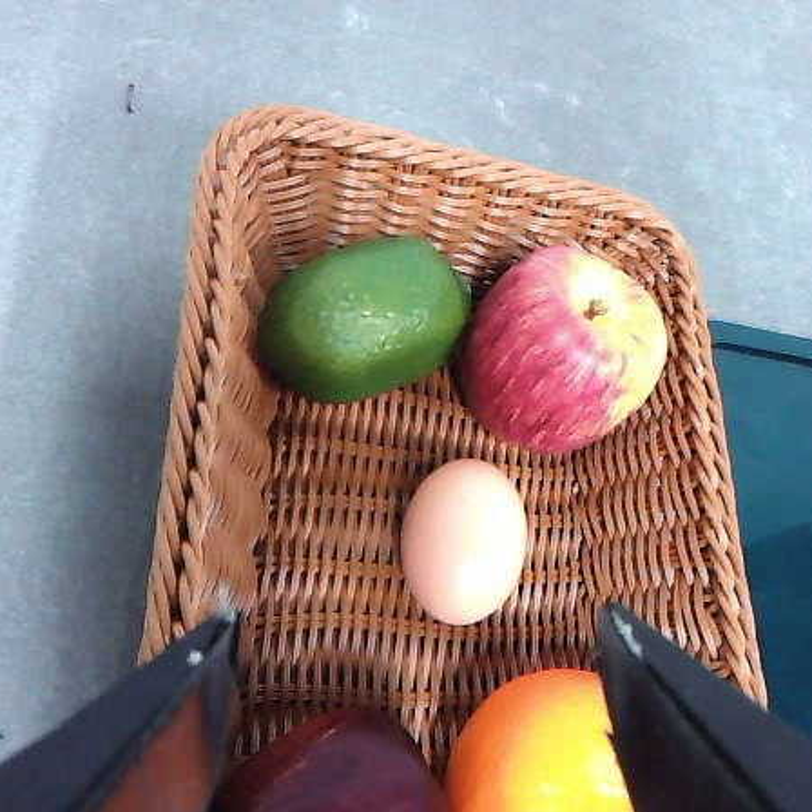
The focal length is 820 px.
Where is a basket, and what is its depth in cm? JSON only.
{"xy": [280, 526], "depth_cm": 29.3}
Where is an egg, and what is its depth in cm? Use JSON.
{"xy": [463, 541], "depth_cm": 27.6}
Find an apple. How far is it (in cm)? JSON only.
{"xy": [566, 347], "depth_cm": 27.9}
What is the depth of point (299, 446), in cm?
30.7
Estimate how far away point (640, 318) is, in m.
0.30
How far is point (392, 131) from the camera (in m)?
0.31
